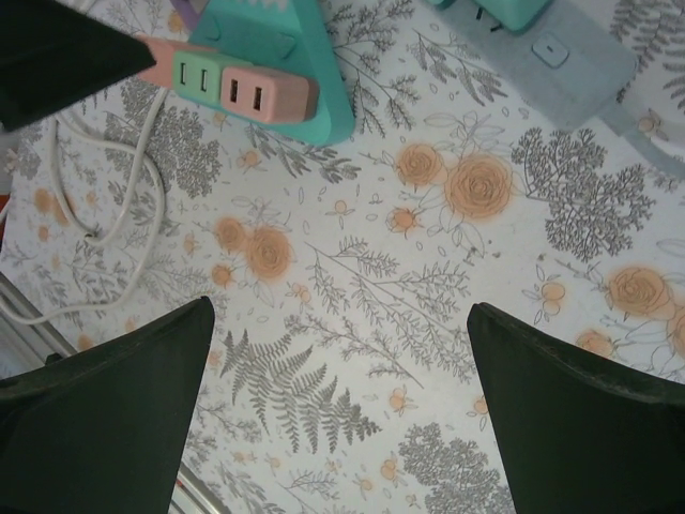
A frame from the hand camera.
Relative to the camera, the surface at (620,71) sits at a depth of 0.203 m.
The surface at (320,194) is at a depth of 0.317 m.
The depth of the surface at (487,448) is 0.285 m.
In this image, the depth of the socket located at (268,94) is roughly 0.233 m.
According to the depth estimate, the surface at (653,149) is 0.222 m from the camera.
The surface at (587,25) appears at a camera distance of 0.205 m.
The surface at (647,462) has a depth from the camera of 0.062 m.
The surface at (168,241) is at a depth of 0.399 m.
